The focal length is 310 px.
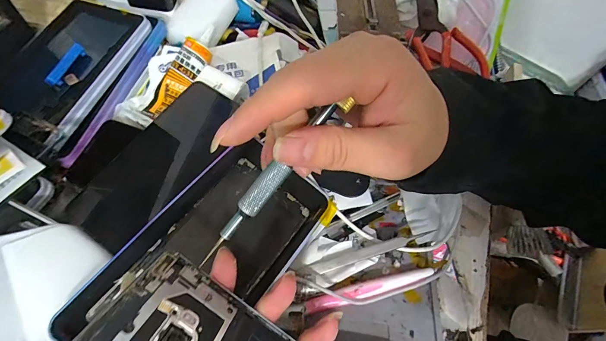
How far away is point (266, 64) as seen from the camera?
0.34 meters

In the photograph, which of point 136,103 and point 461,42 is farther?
point 461,42

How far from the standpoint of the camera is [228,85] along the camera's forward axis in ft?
0.98

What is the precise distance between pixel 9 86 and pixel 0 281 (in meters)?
0.21

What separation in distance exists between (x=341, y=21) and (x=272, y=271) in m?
0.30

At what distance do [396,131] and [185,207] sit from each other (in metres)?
0.17

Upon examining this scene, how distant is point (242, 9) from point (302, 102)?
0.33 metres

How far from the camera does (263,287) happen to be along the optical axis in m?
0.22

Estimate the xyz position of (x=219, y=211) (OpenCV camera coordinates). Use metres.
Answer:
(-0.066, 0.032, 0.241)

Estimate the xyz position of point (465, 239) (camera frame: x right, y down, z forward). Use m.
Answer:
(0.157, 0.067, 0.295)

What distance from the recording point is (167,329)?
14.3cm

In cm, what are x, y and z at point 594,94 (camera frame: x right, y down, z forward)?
(77.4, -20.1, 81.4)

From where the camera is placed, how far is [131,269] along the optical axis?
0.694 ft

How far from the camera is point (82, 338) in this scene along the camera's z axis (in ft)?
0.40

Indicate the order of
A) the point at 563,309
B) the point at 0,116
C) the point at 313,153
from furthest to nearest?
the point at 563,309
the point at 0,116
the point at 313,153

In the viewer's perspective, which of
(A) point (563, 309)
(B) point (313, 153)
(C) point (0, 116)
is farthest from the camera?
(A) point (563, 309)

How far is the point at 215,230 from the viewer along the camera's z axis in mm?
238

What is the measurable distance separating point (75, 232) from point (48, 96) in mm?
150

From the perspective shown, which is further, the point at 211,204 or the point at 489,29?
the point at 489,29

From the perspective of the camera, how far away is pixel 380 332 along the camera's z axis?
246 mm

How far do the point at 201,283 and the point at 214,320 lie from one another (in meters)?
0.02

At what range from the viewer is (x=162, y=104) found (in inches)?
12.40

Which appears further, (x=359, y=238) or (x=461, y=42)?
(x=461, y=42)
